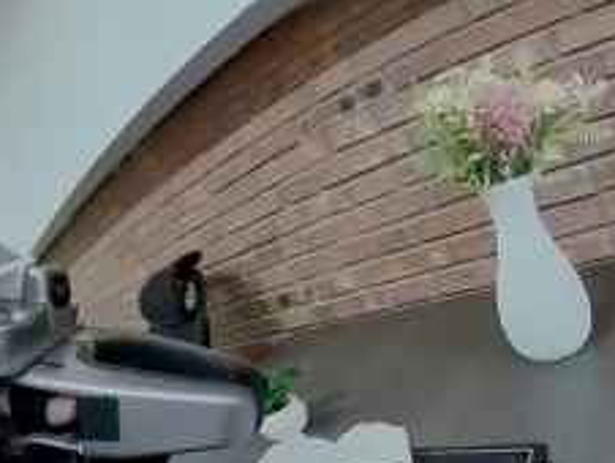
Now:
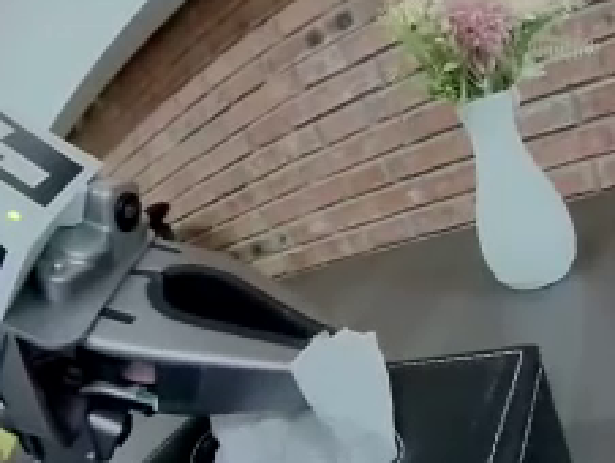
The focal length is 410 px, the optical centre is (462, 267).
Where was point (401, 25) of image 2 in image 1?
[429, 113]
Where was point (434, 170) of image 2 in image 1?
[456, 233]
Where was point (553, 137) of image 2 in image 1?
[572, 205]
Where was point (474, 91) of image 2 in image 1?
[497, 177]
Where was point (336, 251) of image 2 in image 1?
[360, 307]
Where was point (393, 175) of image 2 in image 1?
[417, 237]
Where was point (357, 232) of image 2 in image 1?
[382, 290]
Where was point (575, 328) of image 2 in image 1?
[587, 407]
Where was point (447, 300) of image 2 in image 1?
[466, 366]
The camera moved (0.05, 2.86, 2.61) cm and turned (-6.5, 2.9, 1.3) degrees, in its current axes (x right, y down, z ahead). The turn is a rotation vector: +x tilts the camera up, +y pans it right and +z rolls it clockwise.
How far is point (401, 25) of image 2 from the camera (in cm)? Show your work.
Same point in image 1: (429, 113)
Lens distortion: too large to triangulate
Estimated depth ≈ 34.0 cm
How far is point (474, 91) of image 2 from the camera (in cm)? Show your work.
Same point in image 1: (497, 177)
Lens distortion: too large to triangulate
Estimated depth ≈ 36.4 cm
